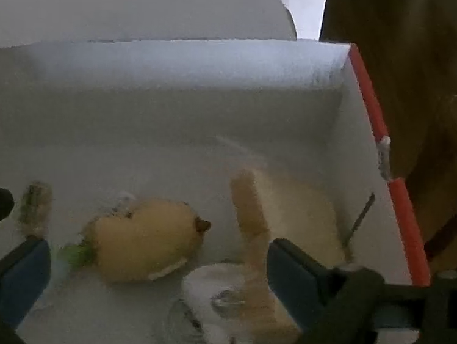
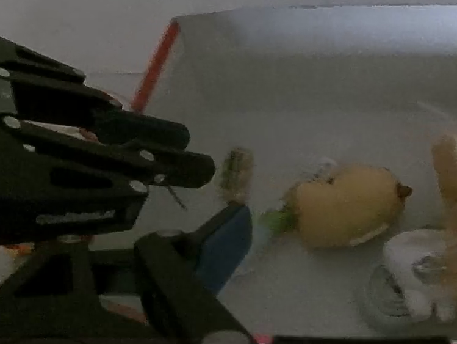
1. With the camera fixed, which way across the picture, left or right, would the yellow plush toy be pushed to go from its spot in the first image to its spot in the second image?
Right.
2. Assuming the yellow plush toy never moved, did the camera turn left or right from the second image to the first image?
Right.
